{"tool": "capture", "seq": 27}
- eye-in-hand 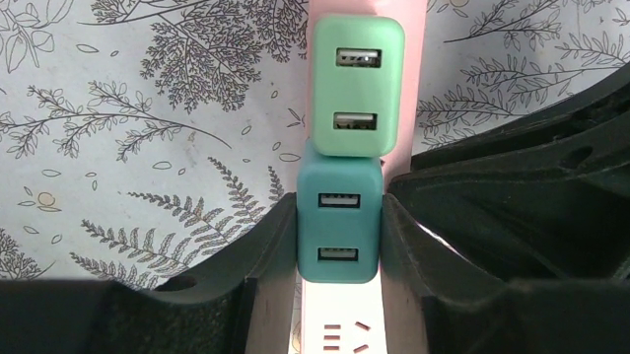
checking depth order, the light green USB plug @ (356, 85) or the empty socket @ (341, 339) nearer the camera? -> The light green USB plug is closer.
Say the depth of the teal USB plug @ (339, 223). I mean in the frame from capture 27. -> It's 0.129m away.
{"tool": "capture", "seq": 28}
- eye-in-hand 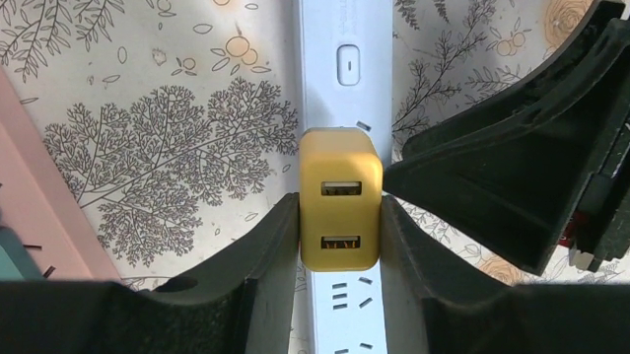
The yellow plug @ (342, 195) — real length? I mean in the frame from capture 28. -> Looks like 0.047m.
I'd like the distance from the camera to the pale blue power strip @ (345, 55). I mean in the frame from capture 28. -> The camera is 0.192m from the pale blue power strip @ (345, 55).
